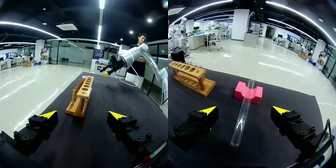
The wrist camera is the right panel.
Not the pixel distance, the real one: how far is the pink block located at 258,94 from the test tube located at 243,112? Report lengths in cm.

6.5 cm

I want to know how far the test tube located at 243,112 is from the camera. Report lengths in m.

0.188 m

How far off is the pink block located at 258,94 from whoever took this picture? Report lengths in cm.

20.9 cm

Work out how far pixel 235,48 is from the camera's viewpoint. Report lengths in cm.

305.0 cm

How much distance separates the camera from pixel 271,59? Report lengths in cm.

277.3 cm

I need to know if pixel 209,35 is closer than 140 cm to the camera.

no

